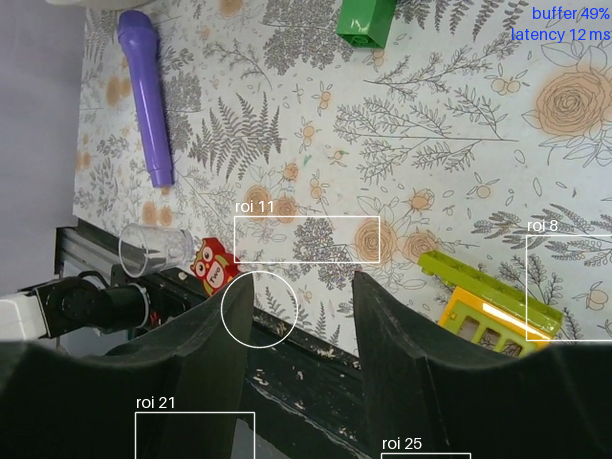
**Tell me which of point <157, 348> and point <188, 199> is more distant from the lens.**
Point <188, 199>

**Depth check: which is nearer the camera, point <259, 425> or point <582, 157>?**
Point <582, 157>

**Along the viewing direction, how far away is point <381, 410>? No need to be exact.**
4 inches

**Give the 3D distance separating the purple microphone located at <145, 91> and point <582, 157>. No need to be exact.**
19 inches

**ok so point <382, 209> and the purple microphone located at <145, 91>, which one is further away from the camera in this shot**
The purple microphone located at <145, 91>

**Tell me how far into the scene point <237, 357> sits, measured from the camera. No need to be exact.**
4 inches

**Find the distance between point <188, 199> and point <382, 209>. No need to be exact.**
11 inches

